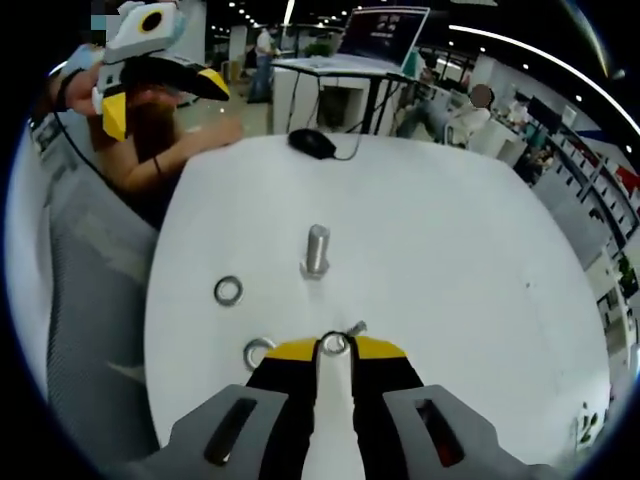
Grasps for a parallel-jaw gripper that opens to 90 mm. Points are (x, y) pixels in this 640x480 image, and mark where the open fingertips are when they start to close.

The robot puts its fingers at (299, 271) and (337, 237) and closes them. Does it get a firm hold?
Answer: Yes

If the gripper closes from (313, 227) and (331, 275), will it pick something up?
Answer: Yes

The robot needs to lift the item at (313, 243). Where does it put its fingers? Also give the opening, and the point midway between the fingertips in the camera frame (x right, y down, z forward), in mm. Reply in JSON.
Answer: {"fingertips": [[296, 239], [341, 258]], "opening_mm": 50, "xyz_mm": [-10, 5, 213]}

